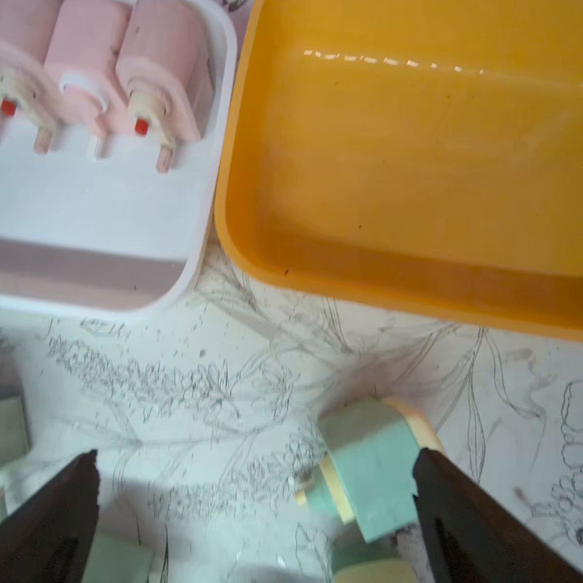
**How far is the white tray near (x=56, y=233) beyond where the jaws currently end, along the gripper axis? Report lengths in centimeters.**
approx. 23.3 centimeters

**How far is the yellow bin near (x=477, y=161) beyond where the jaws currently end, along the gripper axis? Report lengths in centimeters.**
approx. 25.3 centimeters

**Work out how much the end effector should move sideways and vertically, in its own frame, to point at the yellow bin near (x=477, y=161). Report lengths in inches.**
right by 7.8 inches, then up by 2.0 inches

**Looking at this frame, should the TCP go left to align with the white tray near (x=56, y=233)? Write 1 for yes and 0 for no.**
1

